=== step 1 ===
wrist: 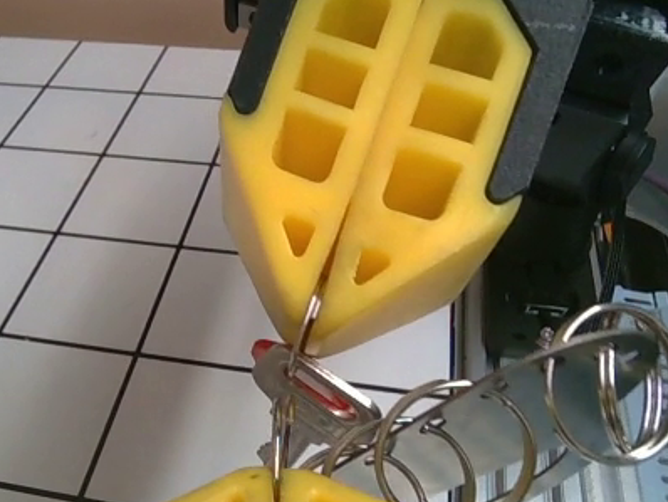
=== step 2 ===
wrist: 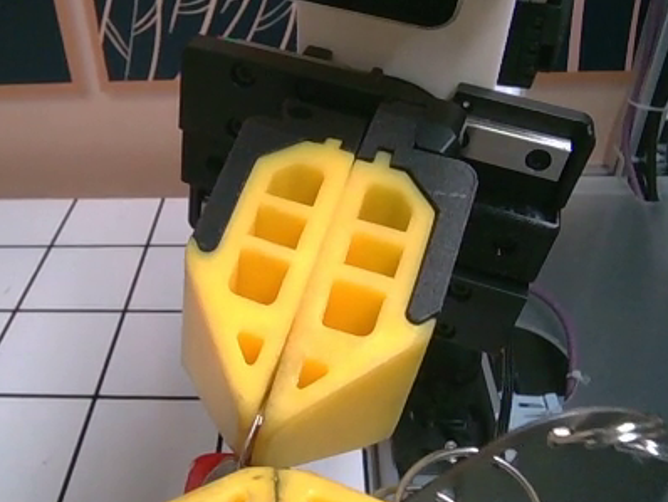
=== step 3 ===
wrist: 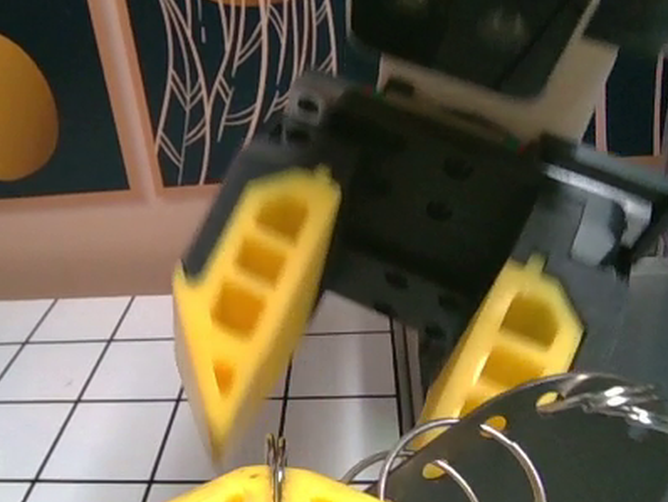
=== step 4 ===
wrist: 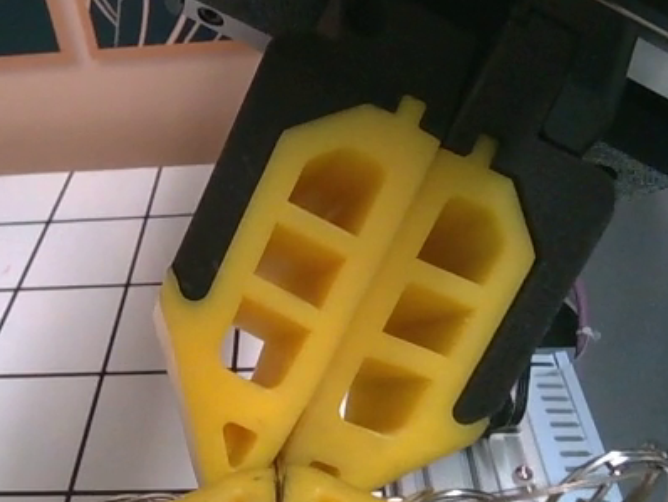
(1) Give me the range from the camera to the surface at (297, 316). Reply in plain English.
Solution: From the lens, the surface at (297, 316) is about 9.3 cm away.
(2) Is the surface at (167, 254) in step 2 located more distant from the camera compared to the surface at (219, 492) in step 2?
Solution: Yes
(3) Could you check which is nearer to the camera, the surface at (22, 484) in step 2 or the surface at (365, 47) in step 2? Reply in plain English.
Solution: Comparing the surface at (22, 484) in step 2 with the surface at (365, 47) in step 2, the nearer to the camera is the surface at (365, 47) in step 2.
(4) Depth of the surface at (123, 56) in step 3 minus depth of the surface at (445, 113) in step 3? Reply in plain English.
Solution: The range offset of the surface at (123, 56) in step 3 beyond the surface at (445, 113) in step 3 is 54.6 cm.
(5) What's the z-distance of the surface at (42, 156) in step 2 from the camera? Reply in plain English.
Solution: The depth of the surface at (42, 156) in step 2 is 75.7 cm.
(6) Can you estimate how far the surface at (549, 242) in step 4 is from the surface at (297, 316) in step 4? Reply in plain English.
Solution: The estimated distance from the surface at (549, 242) in step 4 to the surface at (297, 316) in step 4 is 3.8 cm.
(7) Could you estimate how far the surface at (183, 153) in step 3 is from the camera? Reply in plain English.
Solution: The z-distance from the camera to the surface at (183, 153) in step 3 is 76.7 cm.
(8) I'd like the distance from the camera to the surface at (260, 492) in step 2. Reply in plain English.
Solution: The distance between the lens and the surface at (260, 492) in step 2 is 8.1 cm.
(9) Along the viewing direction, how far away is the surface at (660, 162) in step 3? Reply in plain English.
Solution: The z-distance from the camera to the surface at (660, 162) in step 3 is 74.8 cm.
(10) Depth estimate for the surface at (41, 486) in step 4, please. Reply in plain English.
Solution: The surface at (41, 486) in step 4 sits 41.0 cm from the camera.
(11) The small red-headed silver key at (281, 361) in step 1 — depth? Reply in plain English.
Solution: The small red-headed silver key at (281, 361) in step 1 is at a depth of 11.7 cm.
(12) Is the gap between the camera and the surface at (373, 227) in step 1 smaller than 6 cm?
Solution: No
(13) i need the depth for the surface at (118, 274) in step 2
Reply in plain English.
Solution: The range from the camera to the surface at (118, 274) in step 2 is 60.8 cm.
